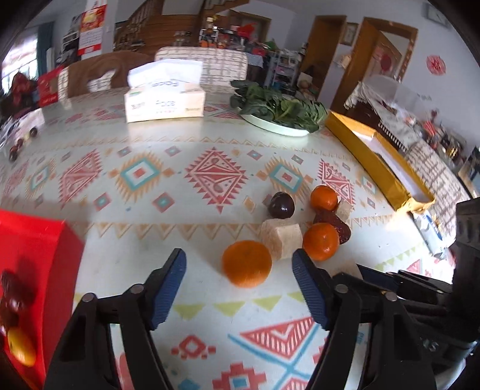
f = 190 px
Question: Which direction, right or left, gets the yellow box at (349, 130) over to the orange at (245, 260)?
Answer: Left.

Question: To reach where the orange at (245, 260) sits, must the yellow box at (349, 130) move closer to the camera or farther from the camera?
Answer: Closer.

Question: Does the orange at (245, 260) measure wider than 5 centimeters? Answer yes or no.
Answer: No.

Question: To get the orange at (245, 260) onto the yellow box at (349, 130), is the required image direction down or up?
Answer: Up.

